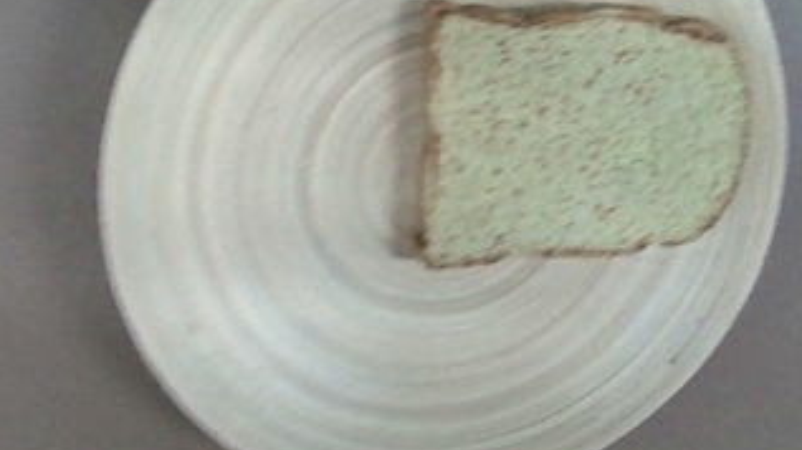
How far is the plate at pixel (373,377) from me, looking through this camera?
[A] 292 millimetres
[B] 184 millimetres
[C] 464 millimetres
C
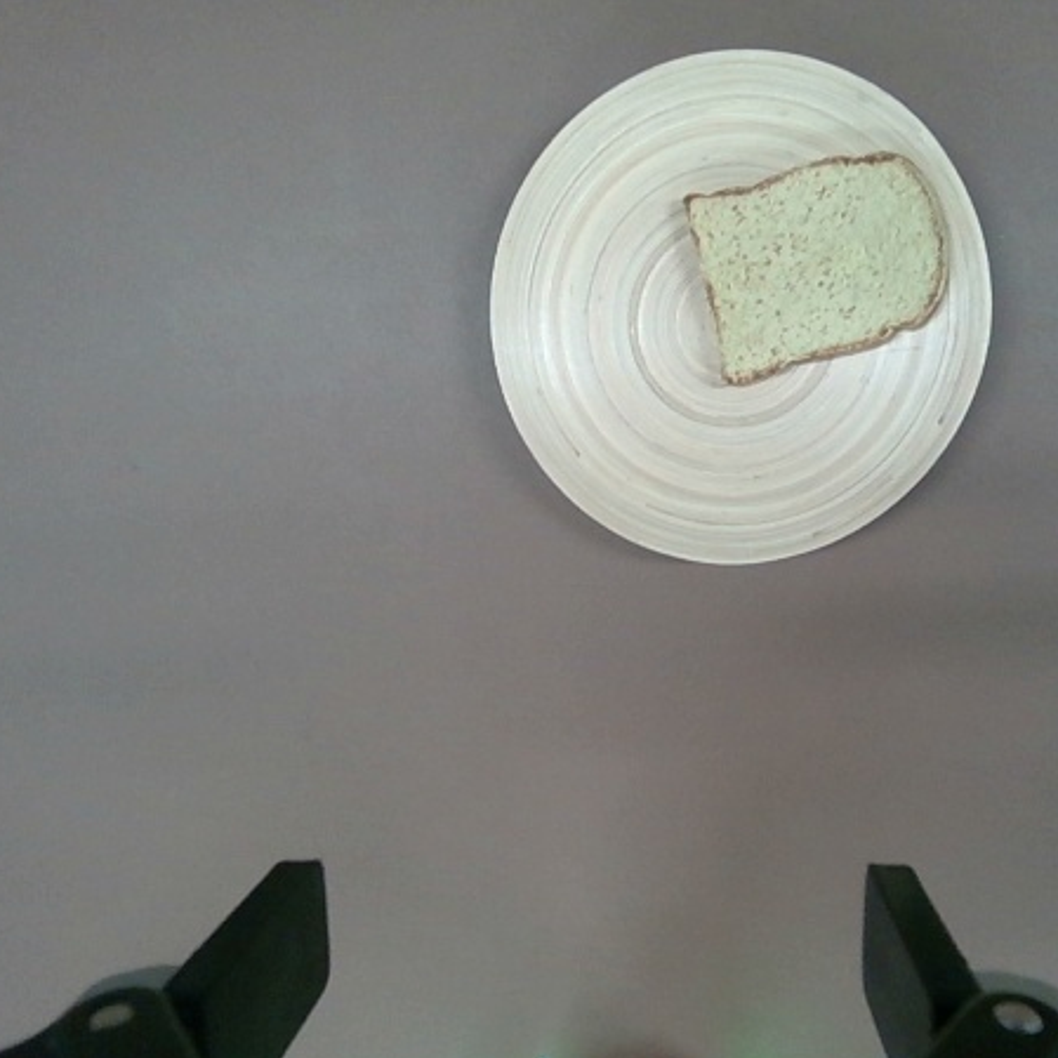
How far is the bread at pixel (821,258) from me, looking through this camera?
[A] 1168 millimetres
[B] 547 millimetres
B
